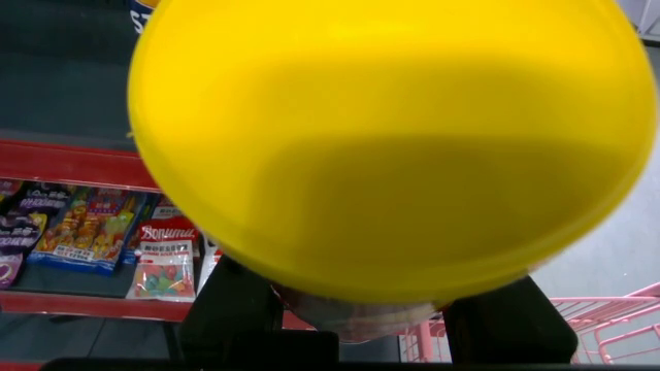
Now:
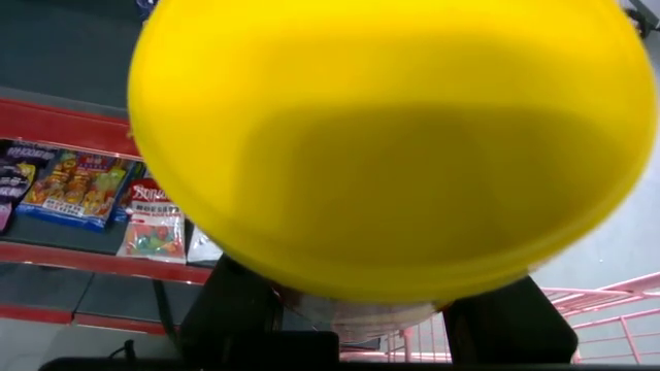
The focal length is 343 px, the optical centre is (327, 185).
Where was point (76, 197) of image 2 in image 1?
[86, 242]
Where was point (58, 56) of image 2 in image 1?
[69, 99]
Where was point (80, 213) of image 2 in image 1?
[90, 258]
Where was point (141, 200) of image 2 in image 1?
[150, 240]
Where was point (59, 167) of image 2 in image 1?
[69, 214]
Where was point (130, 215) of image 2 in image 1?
[139, 257]
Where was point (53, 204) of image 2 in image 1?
[63, 251]
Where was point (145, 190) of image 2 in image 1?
[154, 230]
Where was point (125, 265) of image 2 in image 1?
[134, 308]
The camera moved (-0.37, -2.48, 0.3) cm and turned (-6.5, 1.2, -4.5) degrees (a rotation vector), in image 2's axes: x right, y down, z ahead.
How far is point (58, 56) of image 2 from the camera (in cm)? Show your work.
In image 1: (69, 99)
Lens distortion: small
Corrected for the turn = (69, 99) rotated by (6.5, -1.2, 4.5) degrees = (56, 33)
Disparity in y = 33 - 56 = -23 px
Pixels from centre = 33 - 185 = -152 px
Depth = (focal length · move down - pixels from centre · move ahead) / disparity = (343 · (-2.48) - (-152) · 0.3) / (-23) = (-850.64 - (-45.6)) / (-23) = -805.04 / (-23) = 35.0 cm
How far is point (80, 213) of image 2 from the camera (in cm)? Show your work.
In image 1: (90, 258)
Lens distortion: small
Corrected for the turn = (90, 258) rotated by (6.5, -1.2, 4.5) degrees = (79, 200)
Disparity in y = 200 - 213 = -13 px
Pixels from centre = 200 - 185 = 15 px
Depth = (focal length · move down - pixels from centre · move ahead) / disparity = (343 · (-2.48) - 15 · 0.3) / (-13) = (-850.64 - 4.5) / (-13) = -855.14 / (-13) = 65.8 cm
